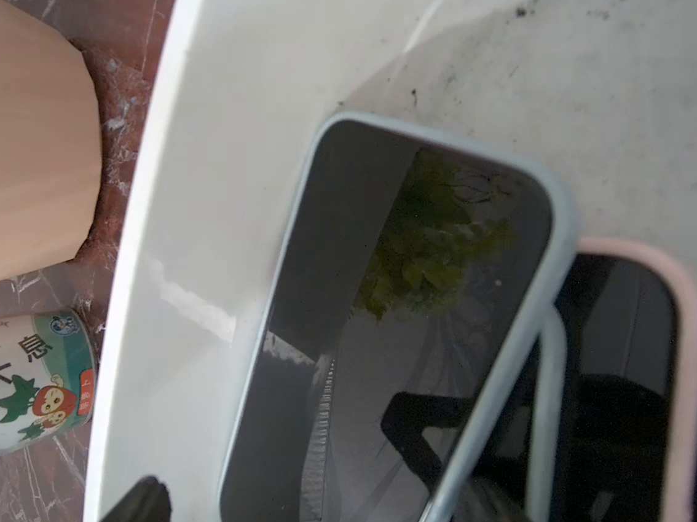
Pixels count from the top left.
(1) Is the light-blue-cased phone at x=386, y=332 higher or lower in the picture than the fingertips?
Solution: higher
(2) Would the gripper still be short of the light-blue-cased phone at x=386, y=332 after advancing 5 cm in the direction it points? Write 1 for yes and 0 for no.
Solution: 0
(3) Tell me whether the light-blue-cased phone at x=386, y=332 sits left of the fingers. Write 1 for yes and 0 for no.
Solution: 0
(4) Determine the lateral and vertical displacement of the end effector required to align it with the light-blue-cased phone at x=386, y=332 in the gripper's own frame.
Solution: right: 1.8 cm / up: 2.5 cm
